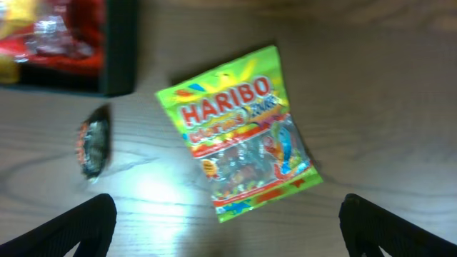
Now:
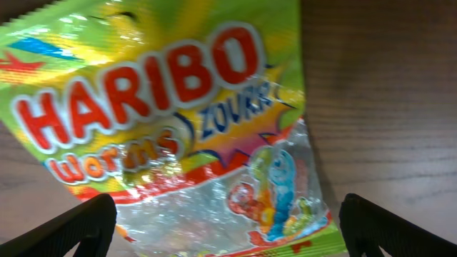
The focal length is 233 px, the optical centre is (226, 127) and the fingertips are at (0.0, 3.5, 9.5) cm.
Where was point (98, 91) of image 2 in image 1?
[213, 101]
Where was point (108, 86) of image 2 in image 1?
[217, 99]
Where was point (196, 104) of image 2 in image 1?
[249, 104]
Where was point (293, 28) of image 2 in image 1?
[280, 76]
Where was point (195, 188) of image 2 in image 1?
[249, 139]
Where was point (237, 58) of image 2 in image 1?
[262, 87]
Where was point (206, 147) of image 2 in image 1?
[253, 121]
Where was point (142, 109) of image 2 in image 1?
[229, 106]
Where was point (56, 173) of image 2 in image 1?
[190, 138]
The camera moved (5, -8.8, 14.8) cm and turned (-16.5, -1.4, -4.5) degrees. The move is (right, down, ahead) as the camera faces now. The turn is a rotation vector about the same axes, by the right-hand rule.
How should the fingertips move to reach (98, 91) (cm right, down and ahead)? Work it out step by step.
Match in image 1: (213, 101)
Lens distortion: small
Without the rotation = (213, 101) rotated by (16.5, 1.4, 4.5) degrees = (223, 28)
Parallax in x = 223 - 98 = 125 px
Pixels from centre = 223 - 226 = -3 px
Depth = (focal length × move right - pixels from centre × move ahead) / parallax = (233 × 5 - (-3) × 14.8) / 125 = (1165 - (-44.4)) / 125 = 1209.4 / 125 = 9.7 cm
Right of the camera = (x - centre x) × depth / focal length = (98 - 226) × 9.7 / 233 = -5.3 cm
Down from the camera = (y - centre y) × depth / focal length = (91 - 127) × 9.7 / 233 = -1.5 cm
From the fingertips = (right, down, depth) - fingertips = (-5.3, -1.5, 9.7) - (0.0, 3.5, 9.5) = (-5.3, -5.0, 0.2) cm
If I closed now, would that point be between the fingertips? no
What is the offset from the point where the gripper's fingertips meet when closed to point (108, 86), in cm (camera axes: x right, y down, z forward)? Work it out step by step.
Match in image 1: (217, 99)
Lens distortion: small
Without the rotation = (217, 99) rotated by (16.5, 1.4, 4.5) degrees = (227, 26)
Parallax in x = 227 - 108 = 119 px
Pixels from centre = 227 - 226 = 1 px
Depth = (focal length × move right - pixels from centre × move ahead) / parallax = (233 × 5 - 1 × 14.8) / 119 = (1165 - 14.8) / 119 = 1150.2 / 119 = 9.7 cm
Right of the camera = (x - centre x) × depth / focal length = (108 - 226) × 9.7 / 233 = -4.9 cm
Down from the camera = (y - centre y) × depth / focal length = (86 - 127) × 9.7 / 233 = -1.7 cm
From the fingertips = (right, down, depth) - fingertips = (-4.9, -1.7, 9.7) - (0.0, 3.5, 9.5) = (-4.9, -5.2, 0.2) cm
If I closed now, would that point be between the fingertips? no
